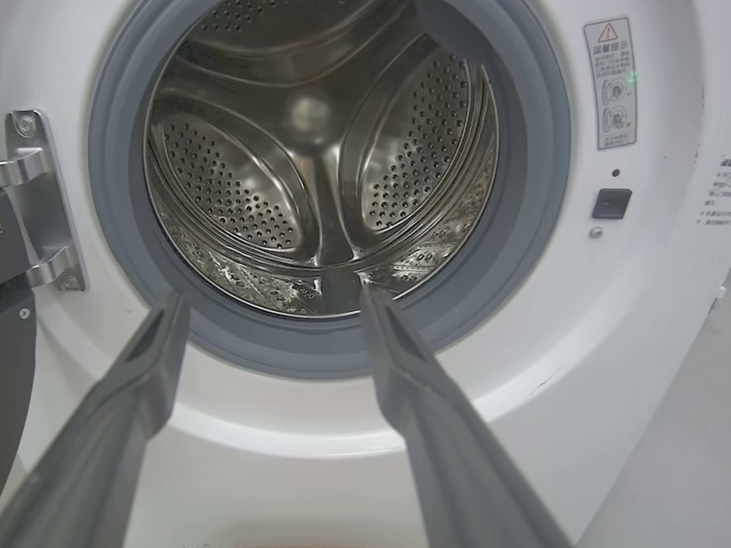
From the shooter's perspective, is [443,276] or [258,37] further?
[258,37]

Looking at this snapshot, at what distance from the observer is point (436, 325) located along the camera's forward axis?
0.387 m

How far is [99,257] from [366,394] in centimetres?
26.6

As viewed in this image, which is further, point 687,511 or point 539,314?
point 687,511

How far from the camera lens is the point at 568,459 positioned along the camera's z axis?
458 millimetres

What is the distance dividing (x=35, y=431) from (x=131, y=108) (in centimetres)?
32.4

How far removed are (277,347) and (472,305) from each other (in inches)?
6.66

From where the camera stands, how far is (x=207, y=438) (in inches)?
15.71

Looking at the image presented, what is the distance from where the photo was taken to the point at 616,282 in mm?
377

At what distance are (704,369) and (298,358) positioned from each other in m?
0.957

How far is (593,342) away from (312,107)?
0.475 meters

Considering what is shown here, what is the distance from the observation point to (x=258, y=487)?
439 mm

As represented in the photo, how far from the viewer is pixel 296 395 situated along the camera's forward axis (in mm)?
412

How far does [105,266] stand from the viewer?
0.326 meters

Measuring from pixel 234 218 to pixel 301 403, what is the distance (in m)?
0.396

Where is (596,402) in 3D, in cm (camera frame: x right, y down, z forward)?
(19.8, 11.3, 42.1)

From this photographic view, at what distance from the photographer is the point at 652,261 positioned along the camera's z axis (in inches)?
14.07

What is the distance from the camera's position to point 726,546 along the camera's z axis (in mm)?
643

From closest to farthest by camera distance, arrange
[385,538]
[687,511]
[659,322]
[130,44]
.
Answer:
[130,44] < [659,322] < [385,538] < [687,511]

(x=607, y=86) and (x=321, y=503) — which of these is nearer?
(x=607, y=86)

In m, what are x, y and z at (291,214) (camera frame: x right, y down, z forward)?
(-0.123, -0.098, 0.718)

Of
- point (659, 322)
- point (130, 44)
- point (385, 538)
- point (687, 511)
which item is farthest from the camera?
point (687, 511)

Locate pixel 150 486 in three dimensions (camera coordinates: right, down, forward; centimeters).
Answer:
(-22.3, 22.4, 42.4)
